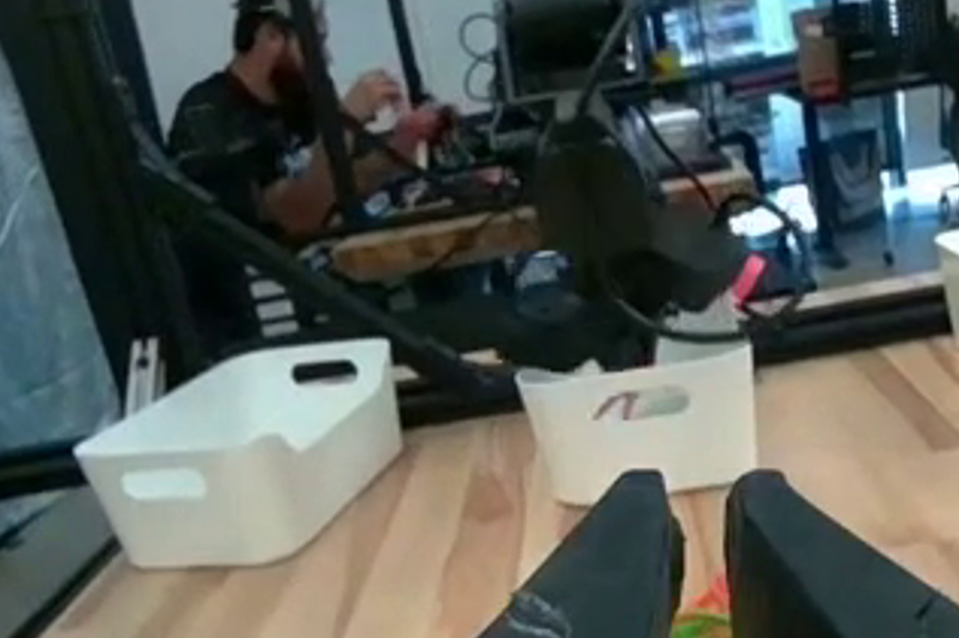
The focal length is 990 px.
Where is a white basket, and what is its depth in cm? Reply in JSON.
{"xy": [237, 464], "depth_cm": 56.7}
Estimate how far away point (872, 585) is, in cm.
7.7
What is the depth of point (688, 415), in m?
0.557
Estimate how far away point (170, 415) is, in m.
0.661
